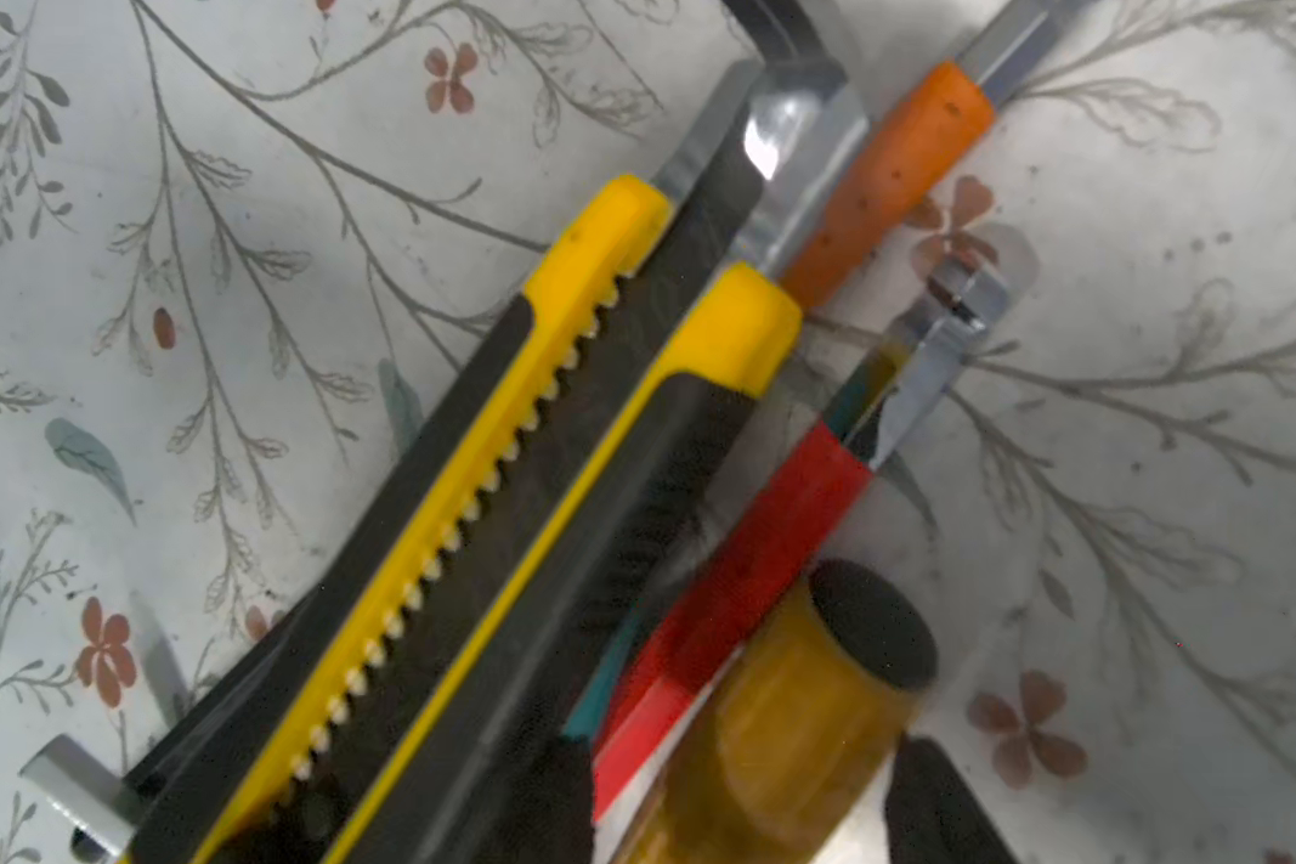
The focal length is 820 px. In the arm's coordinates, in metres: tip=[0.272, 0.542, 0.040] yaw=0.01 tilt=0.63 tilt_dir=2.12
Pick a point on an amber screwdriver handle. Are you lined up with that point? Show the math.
Amber screwdriver handle: at (753, 807)
Spot straight below the gripper: (741, 775)
Error right in the picture ≈ 0.002 m
Error up in the picture ≈ -0.003 m
Picture right, in the arm's axes = (cos(yaw), sin(yaw)) = (cos(0.01), sin(0.01)) = (1.000, 0.010)
Picture up, in the arm's axes = (-sin(yaw), cos(yaw)) = (-0.010, 1.000)
Move = error right × picture right + error up × picture up = 0.002 × (1.000, 0.010) + (-0.003) × (-0.010, 1.000) = (0.002, -0.003) m
Target = tip + move = (0.272, 0.542) + (0.002, -0.003) = (0.274, 0.539) m
Distance to move = √(0.002² + (-0.003)²) = 0.004 m
Lined up (within 0.02 m)? 0.004 < 0.02, so yes
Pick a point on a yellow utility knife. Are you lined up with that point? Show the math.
Yellow utility knife: at (502, 517)
Spot straight below the gripper: (741, 775)
Error right in the picture ≈ -0.024 m
Error up in the picture ≈ 0.029 m
Picture right, in the arm's axes = (cos(yaw), sin(yaw)) = (cos(0.01), sin(0.01)) = (1.000, 0.010)
Picture up, in the arm's axes = (-sin(yaw), cos(yaw)) = (-0.010, 1.000)
Move = error right × picture right + error up × picture up = -0.024 × (1.000, 0.010) + 0.029 × (-0.010, 1.000) = (-0.024, 0.029) m
Target = tip + move = (0.272, 0.542) + (-0.024, 0.029) = (0.248, 0.571) m
Distance to move = √((-0.024)² + 0.029²) = 0.038 m
Lined up (within 0.02 m)? 0.038 ≥ 0.02, so no
